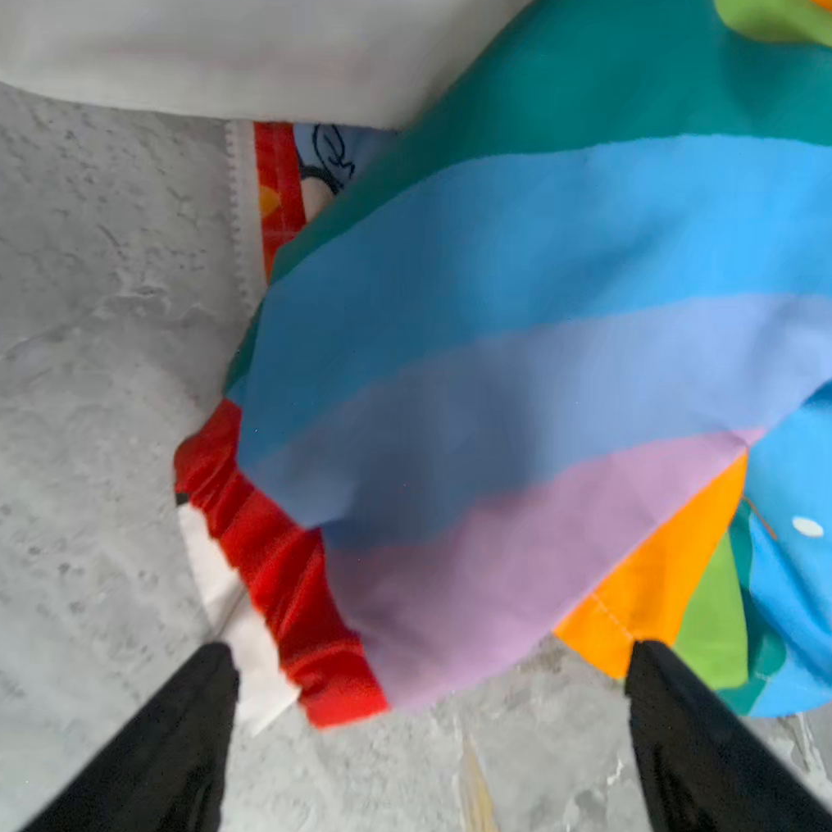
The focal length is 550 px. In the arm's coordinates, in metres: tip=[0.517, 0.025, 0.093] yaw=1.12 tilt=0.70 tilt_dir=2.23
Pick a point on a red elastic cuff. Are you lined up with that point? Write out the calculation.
Red elastic cuff: pixel (288, 584)
Spot straight below the gripper: (405, 655)
Error right in the image: about -0.020 m
Error up in the image: about 0.011 m
Image right, in the arm's axes = (cos(yaw), sin(yaw)) = (cos(1.12), sin(1.12)) = (0.436, 0.900)
Image up, in the arm's axes = (-sin(yaw), cos(yaw)) = (-0.900, 0.436)
Move = error right * image right + error up * image up = -0.020 * (0.436, 0.900) + 0.011 * (-0.900, 0.436) = (-0.019, -0.013) m
New position = tip + move = (0.517, 0.025) + (-0.019, -0.013) = (0.498, 0.012) m
Distance to move = sqrt((-0.019)^2 + (-0.013)^2) = 0.023 m
Lined up (within 0.02 m)? 0.023 >= 0.02, so no
